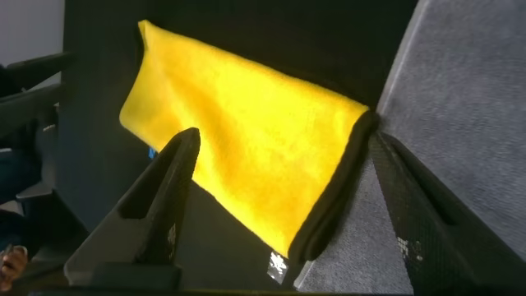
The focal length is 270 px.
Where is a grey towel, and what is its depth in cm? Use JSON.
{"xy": [468, 107], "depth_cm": 15.7}
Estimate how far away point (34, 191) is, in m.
0.975
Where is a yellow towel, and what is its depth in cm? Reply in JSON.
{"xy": [246, 141], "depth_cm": 24.6}
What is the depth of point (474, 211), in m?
0.157
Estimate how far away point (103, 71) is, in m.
0.435
